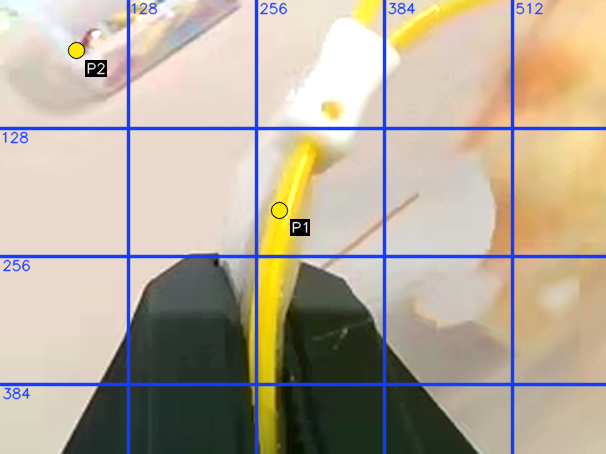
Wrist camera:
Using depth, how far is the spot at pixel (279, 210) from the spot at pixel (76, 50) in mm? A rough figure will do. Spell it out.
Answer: Three hundred thirty-five millimetres
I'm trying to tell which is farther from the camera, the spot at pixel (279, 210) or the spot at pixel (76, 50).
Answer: The spot at pixel (76, 50)
